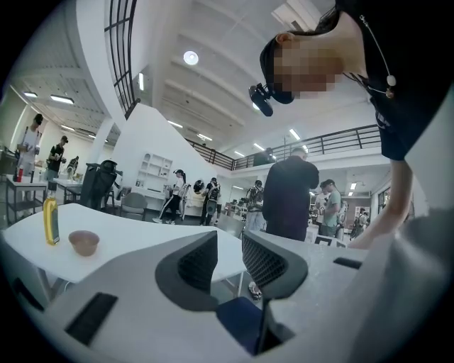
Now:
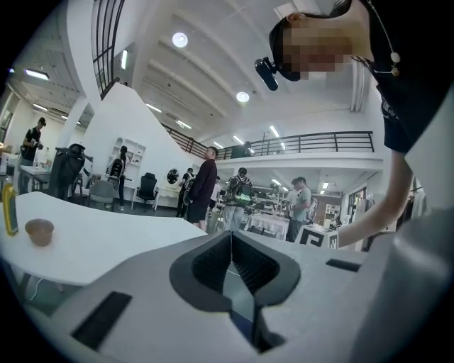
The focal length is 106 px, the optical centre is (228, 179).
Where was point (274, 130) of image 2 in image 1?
[294, 134]
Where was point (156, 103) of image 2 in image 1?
[177, 120]
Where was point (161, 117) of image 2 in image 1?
[183, 132]
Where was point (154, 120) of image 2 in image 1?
[177, 135]
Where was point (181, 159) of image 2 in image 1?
[206, 170]
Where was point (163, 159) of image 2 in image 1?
[189, 171]
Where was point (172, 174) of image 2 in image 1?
[196, 185]
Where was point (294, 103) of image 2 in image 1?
[311, 103]
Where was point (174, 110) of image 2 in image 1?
[195, 124]
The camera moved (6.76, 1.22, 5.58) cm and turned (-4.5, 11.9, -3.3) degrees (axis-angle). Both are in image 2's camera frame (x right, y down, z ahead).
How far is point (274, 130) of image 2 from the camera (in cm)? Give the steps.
Same point in image 1: (294, 134)
Lens distortion: too large to triangulate
Depth ≈ 409.5 cm
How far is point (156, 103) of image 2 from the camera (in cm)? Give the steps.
Same point in image 1: (177, 120)
Lens distortion: too large to triangulate
Depth ≈ 417.9 cm
